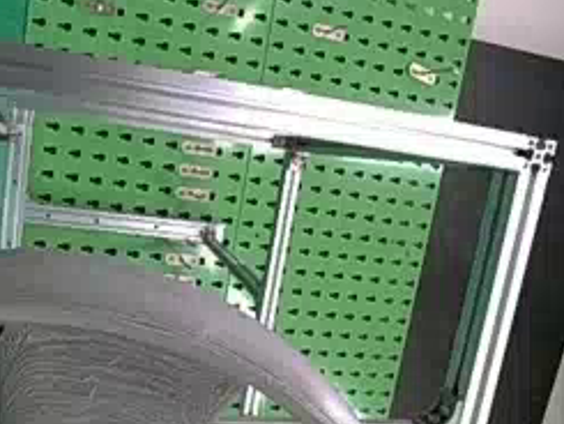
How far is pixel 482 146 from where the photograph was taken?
30.2 cm

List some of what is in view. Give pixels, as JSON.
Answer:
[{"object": "wheel", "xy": [102, 296]}]

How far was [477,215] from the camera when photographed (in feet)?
4.61

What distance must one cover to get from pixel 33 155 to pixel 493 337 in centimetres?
92.6

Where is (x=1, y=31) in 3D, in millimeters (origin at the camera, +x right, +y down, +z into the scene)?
(-453, -294, 747)

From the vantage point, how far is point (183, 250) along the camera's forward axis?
1.10 metres

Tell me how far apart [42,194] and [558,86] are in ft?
4.50

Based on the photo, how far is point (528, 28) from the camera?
4.703 ft

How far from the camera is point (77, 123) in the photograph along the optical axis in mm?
990

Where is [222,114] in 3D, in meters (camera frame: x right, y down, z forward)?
(-0.031, -0.049, 0.248)

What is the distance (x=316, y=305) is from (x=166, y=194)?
46.1 cm

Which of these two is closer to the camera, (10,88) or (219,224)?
(10,88)

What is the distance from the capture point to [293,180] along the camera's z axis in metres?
0.69

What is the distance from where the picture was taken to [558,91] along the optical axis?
147.7 centimetres

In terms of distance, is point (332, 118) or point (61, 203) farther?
point (61, 203)

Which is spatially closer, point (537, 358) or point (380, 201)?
point (380, 201)

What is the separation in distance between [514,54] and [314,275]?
794 mm

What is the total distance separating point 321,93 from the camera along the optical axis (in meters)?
1.17
